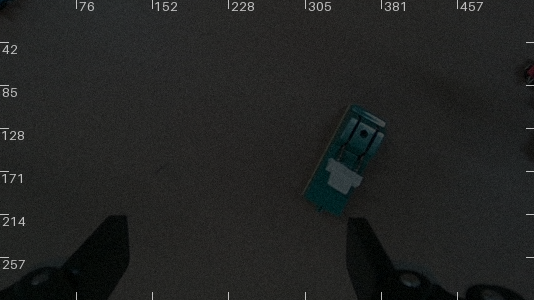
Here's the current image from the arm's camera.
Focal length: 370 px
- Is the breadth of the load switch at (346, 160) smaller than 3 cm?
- No
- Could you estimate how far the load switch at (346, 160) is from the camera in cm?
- 40.3 cm
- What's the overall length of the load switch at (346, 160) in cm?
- 12.3 cm
